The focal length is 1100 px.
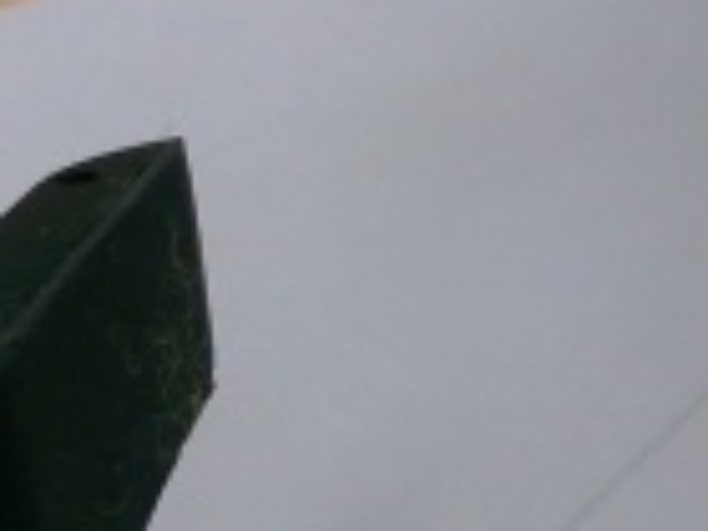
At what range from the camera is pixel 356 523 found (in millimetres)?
281

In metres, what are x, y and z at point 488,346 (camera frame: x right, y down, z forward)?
(0.041, 0.024, 0.327)

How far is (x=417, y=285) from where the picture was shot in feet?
1.130

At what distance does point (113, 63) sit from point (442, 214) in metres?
0.142

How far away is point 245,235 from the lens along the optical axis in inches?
14.17

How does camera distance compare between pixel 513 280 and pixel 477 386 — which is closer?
pixel 477 386

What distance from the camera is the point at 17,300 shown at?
0.081 m

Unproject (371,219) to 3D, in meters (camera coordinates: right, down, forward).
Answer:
(0.007, -0.015, 0.366)

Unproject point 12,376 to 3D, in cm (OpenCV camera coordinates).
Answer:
(-2.2, 0.7, 7.6)

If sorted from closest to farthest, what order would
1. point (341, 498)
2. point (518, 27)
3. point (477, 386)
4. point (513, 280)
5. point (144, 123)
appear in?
point (341, 498), point (477, 386), point (513, 280), point (144, 123), point (518, 27)

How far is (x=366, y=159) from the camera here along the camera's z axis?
39.0cm

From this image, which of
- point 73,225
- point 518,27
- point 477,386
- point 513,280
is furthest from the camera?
point 518,27

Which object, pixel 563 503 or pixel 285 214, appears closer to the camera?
pixel 563 503

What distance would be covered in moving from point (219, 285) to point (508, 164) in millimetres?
116

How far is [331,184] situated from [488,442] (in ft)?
0.389

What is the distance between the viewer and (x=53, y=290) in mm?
83

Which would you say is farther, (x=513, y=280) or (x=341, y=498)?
(x=513, y=280)

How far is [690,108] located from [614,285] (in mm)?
115

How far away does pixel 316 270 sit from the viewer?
0.348 metres

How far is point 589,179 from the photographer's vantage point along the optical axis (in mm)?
389

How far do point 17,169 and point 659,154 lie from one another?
0.222m

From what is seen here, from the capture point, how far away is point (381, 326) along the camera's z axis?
33.2 cm
